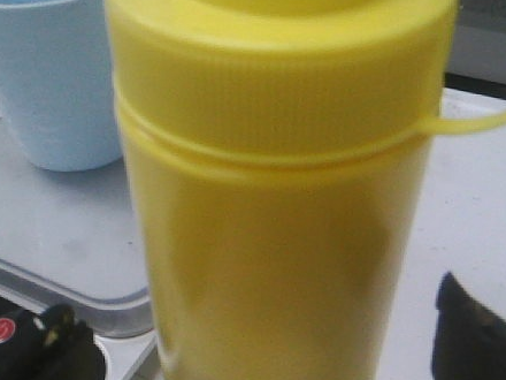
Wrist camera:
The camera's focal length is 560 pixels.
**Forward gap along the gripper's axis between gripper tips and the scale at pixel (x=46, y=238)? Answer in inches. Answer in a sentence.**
The remaining forward travel before the fingers are even with the scale at pixel (x=46, y=238) is 4.3 inches.

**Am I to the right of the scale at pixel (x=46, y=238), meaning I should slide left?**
Yep

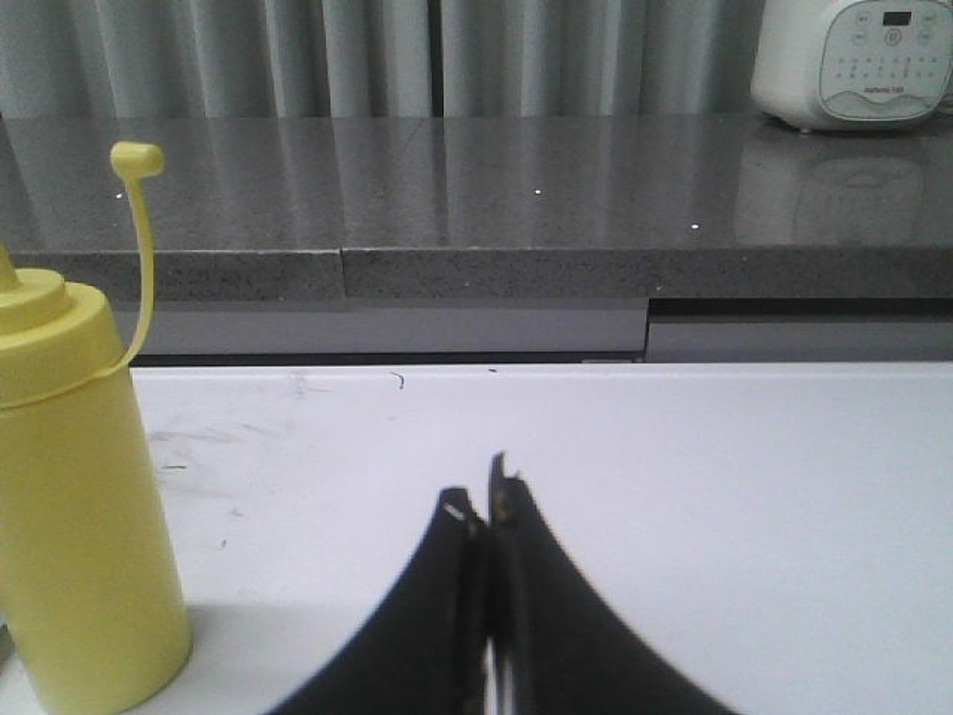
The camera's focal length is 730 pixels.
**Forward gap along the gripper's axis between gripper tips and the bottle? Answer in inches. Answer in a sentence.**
The remaining forward travel before the fingers are even with the bottle is 4.7 inches.

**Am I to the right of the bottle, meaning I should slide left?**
Yep

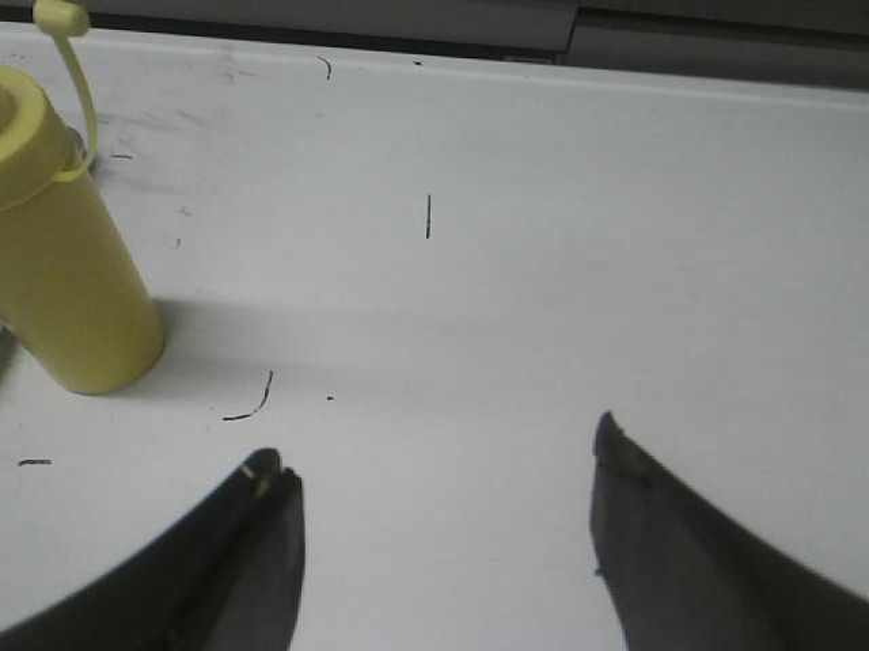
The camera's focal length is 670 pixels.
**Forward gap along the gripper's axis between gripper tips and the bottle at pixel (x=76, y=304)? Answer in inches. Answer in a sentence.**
The remaining forward travel before the fingers are even with the bottle is 7.1 inches.

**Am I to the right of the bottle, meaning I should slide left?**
Yep

